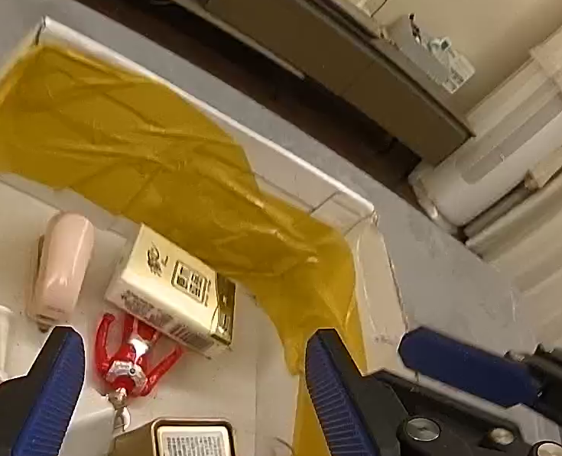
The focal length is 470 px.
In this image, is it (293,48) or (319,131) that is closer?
(293,48)

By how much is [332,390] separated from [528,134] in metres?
1.997

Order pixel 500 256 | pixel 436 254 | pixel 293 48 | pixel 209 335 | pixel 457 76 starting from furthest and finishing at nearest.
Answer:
pixel 500 256
pixel 457 76
pixel 293 48
pixel 436 254
pixel 209 335

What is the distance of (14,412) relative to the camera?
0.075 metres

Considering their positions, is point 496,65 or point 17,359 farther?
point 496,65

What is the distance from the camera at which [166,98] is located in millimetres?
220

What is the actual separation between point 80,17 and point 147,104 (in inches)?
11.06

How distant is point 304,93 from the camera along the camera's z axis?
180.5 centimetres

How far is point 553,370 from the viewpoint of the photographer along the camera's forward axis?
6.20 inches

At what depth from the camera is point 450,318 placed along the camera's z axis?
0.584 meters

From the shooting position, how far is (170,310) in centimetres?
24.9

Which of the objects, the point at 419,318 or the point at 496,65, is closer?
the point at 419,318

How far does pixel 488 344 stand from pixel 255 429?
0.471 meters

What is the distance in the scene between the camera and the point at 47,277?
0.699 ft

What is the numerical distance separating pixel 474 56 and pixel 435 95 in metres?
0.463

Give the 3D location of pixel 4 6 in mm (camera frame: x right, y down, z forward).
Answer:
(-248, -209, 346)

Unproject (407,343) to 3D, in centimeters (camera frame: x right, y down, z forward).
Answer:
(5.2, 4.5, 17.9)

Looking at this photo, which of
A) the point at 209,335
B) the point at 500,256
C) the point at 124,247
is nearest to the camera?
the point at 209,335

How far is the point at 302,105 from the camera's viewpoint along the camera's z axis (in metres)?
1.738

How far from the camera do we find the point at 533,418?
630mm

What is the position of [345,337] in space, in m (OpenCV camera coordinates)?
(0.039, 0.063, 0.265)

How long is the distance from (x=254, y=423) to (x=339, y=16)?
141.3 cm

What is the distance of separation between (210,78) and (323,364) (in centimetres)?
45.9
